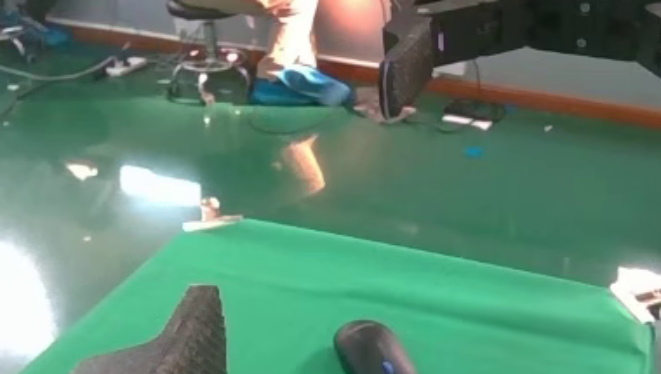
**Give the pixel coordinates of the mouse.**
(374, 360)

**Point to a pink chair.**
Not in this picture.

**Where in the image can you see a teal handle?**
Teal handle not visible.

